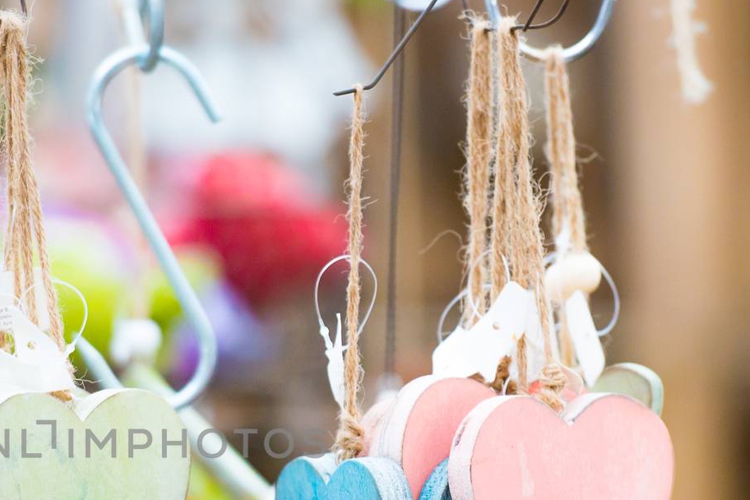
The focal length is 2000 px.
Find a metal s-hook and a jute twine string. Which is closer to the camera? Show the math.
Metal s-hook: pixel (146, 213), depth ≈ 60.6 cm
Jute twine string: pixel (354, 293), depth ≈ 52.5 cm
Comparison: 52.5 < 60.6
Closer to the camera: jute twine string
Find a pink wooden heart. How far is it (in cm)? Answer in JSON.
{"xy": [420, 457], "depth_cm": 51.9}
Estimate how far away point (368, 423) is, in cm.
54.1
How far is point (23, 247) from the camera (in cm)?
53.0
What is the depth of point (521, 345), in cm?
53.7
